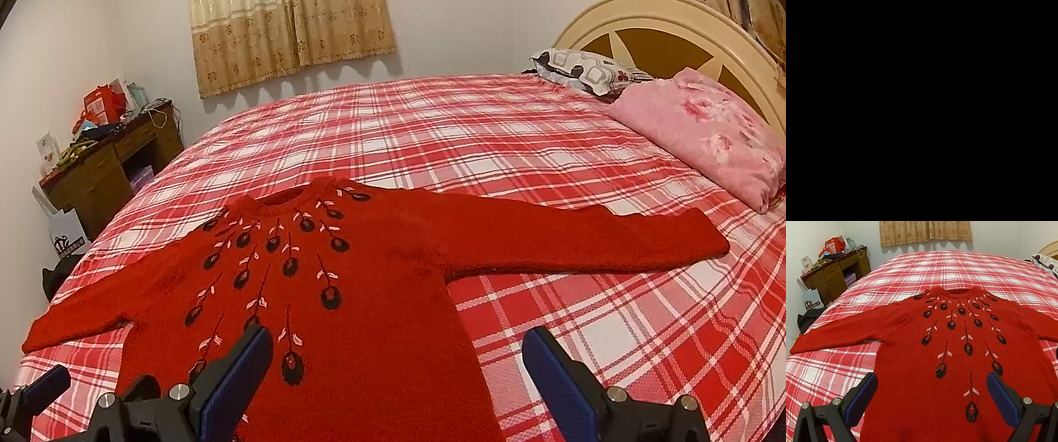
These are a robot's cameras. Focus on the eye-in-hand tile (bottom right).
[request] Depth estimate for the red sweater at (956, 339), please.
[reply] 254 mm
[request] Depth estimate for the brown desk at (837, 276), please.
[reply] 1337 mm
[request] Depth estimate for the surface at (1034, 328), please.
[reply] 236 mm
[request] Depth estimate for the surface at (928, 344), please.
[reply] 254 mm
